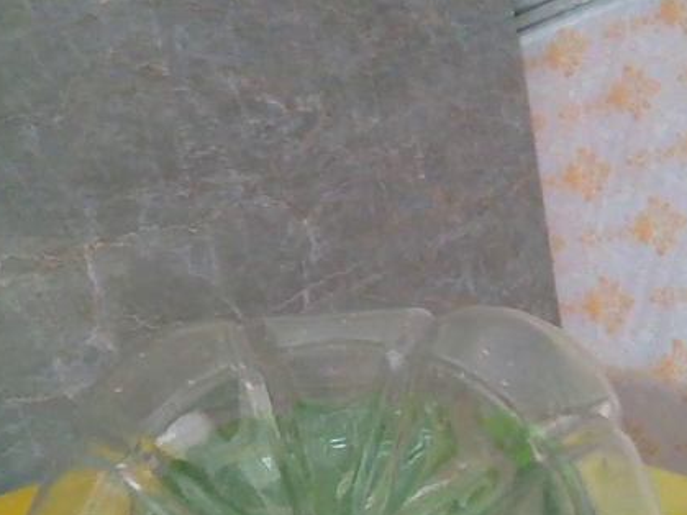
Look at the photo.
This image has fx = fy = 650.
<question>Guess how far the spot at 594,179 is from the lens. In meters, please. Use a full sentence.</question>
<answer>From the viewpoint of this photo, the spot at 594,179 is 0.688 m away.</answer>
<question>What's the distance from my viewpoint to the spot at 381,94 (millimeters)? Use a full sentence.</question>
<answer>The estimated depth of the spot at 381,94 from the camera is 487 mm.</answer>
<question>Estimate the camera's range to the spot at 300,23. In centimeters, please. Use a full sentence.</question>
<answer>Measured from the camera, the spot at 300,23 is 42.9 cm away.</answer>
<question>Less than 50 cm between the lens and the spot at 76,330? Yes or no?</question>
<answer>yes</answer>
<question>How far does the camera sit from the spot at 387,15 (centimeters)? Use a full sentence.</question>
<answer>Seen from the camera, the spot at 387,15 lies at a depth of 51.1 cm.</answer>
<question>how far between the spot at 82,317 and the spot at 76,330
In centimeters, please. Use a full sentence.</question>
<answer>The spot at 82,317 and the spot at 76,330 sit about 0.6 cm from each other.</answer>
